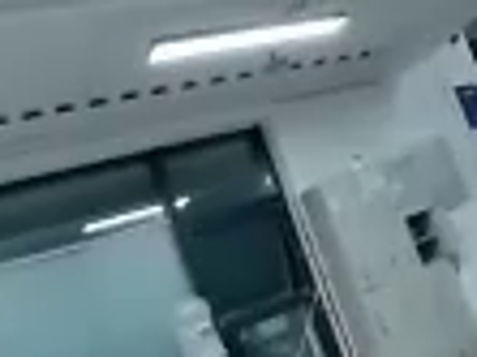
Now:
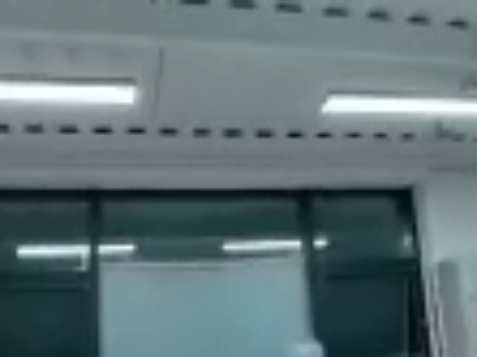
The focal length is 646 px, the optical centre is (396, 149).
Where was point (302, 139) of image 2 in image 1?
[138, 99]
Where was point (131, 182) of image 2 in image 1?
out of view
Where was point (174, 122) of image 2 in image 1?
[0, 110]
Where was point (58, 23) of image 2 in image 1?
out of view
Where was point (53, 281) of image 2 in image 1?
out of view
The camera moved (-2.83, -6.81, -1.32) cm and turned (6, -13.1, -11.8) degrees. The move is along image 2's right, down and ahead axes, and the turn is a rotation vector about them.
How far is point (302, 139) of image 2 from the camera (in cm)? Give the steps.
Same point in image 1: (138, 99)
Lens distortion: too large to triangulate
Depth by eye ~ 486.7 cm
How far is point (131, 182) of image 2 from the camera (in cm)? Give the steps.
Same point in image 1: out of view, so can't triangulate
Depth by eye ~ 441.8 cm
